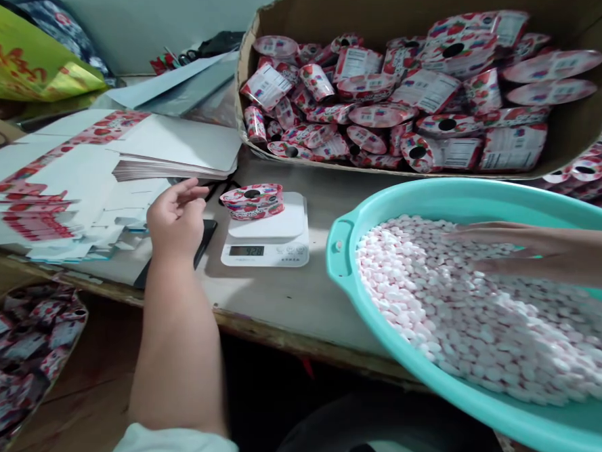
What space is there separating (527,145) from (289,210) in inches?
14.86

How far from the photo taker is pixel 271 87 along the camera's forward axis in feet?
1.202

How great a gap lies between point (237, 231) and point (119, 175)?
254 mm

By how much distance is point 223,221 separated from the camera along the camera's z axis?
390 mm

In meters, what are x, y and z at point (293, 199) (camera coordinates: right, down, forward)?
(-0.014, -0.062, 0.377)

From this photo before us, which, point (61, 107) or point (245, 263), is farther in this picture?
point (61, 107)

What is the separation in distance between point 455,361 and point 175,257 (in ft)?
1.032

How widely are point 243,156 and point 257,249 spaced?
12.18 inches

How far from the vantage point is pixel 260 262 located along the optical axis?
0.311 meters

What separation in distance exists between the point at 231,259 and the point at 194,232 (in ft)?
0.299

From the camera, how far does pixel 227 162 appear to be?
0.391 m

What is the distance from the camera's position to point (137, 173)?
352 mm

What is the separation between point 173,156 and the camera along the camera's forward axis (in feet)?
1.182

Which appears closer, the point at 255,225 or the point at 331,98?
the point at 255,225

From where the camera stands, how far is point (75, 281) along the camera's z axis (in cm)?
30.4

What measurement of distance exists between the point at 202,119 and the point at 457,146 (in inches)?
20.23

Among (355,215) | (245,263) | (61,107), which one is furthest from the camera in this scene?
(61,107)

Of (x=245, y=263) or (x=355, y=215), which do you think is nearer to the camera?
(x=355, y=215)

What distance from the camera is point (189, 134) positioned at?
40.4 centimetres

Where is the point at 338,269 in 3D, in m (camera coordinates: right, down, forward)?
(0.036, 0.056, 0.217)

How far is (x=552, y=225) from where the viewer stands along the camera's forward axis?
302 mm

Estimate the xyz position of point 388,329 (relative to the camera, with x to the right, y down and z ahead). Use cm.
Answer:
(7.0, 11.1, 18.3)

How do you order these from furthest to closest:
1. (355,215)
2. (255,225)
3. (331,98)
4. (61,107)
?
1. (61,107)
2. (331,98)
3. (255,225)
4. (355,215)
